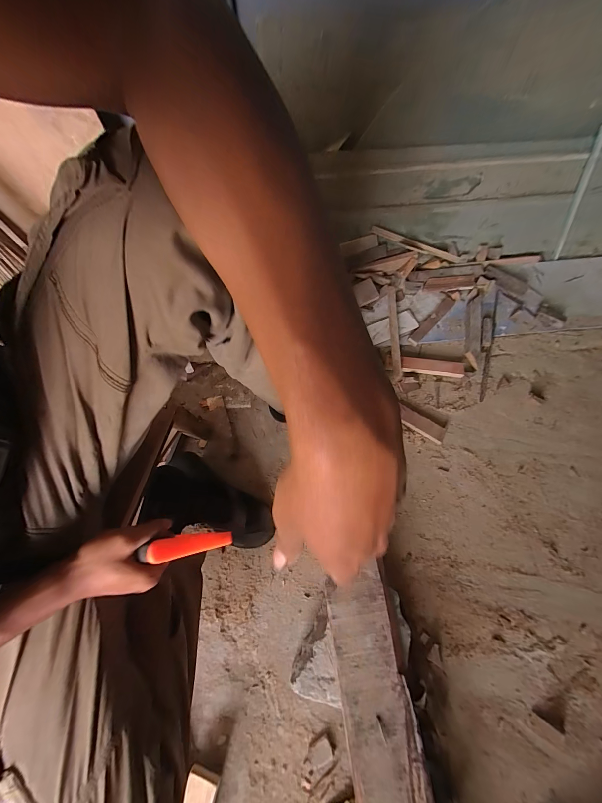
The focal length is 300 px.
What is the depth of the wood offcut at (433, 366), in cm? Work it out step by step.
Edge pixels: (401, 364), (465, 371)
True size ≈ 16.3 cm
Size in pixels = √((465 − 401)² + (371 − 364)²) = 64 px
Depth = focal length × true size ÷ size in pixels = 300 × 16.3 ÷ 64 = 76.4 cm
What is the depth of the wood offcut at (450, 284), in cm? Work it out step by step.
Edge pixels: (423, 286), (476, 281)
True size ≈ 14.9 cm
Size in pixels = √((476 − 423)² + (286 − 281)²) = 53 px
Depth = focal length × true size ÷ size in pixels = 300 × 14.9 ÷ 53 = 84.3 cm
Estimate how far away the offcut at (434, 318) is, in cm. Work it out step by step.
Edge pixels: (457, 292), (412, 343)
True size ≈ 18.0 cm
Size in pixels = √((457 − 412)² + (343 − 292)²) = 68 px
Depth = focal length × true size ÷ size in pixels = 300 × 18.0 ÷ 68 = 79.4 cm
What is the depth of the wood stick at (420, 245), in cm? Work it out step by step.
Edge pixels: (371, 229), (460, 262)
True size ≈ 26.1 cm
Size in pixels = √((460 − 371)² + (262 − 229)²) = 95 px
Depth = focal length × true size ÷ size in pixels = 300 × 26.1 ÷ 95 = 82.4 cm
